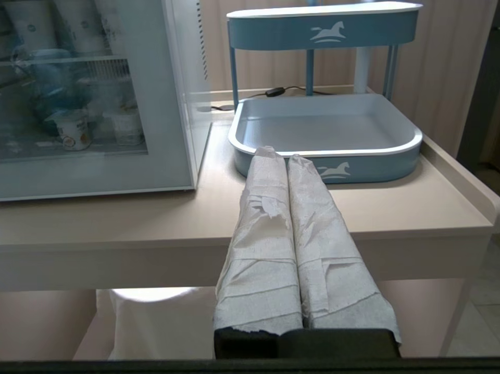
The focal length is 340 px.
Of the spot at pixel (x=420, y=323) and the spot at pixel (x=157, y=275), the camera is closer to the spot at pixel (x=157, y=275).
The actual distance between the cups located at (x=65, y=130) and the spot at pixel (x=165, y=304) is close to 38.4 centimeters.
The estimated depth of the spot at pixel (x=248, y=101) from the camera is 83.0 centimeters.
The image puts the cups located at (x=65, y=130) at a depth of 58.1 centimeters.
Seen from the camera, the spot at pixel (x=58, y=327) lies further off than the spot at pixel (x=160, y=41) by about 36.3 centimeters.
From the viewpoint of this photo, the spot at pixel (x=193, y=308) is 70.4 centimeters away.
